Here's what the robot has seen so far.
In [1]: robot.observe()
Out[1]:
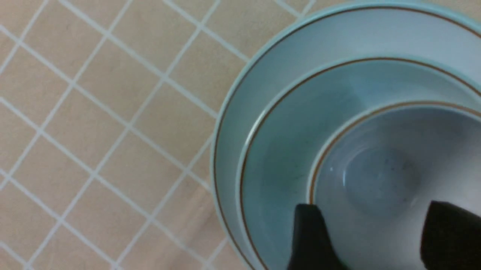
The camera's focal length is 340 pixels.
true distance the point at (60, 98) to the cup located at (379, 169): 20.9 centimeters
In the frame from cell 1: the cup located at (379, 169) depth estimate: 19.7 centimeters
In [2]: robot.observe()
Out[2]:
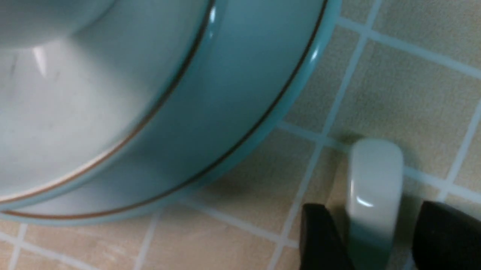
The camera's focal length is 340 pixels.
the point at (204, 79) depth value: 11.3 centimeters
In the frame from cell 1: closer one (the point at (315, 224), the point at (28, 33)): the point at (315, 224)
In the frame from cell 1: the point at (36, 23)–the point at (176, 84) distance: 10.7 centimeters
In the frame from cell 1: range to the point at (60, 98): 22.9 centimeters
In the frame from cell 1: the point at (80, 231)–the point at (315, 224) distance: 18.4 centimeters
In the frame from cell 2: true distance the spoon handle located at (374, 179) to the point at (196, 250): 7.2 centimeters
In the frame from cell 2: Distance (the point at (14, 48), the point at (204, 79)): 6.6 centimeters
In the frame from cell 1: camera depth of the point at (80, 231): 22.9 centimeters
